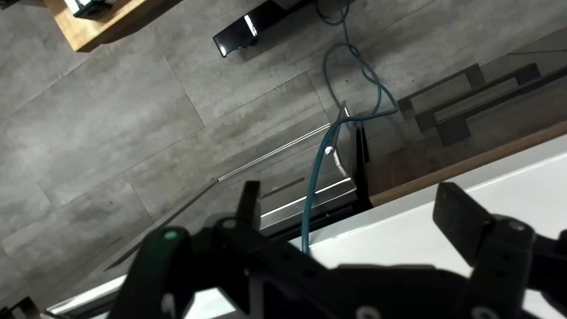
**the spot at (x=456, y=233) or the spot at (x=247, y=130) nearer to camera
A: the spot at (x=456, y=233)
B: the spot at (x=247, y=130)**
A

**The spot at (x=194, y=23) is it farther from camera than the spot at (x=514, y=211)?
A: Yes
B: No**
A

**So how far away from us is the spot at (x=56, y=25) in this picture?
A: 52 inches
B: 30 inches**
A

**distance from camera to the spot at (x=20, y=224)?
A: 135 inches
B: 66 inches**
B

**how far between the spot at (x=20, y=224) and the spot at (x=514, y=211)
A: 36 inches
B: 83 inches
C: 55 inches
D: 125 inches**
B

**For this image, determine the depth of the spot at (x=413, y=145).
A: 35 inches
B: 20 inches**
B

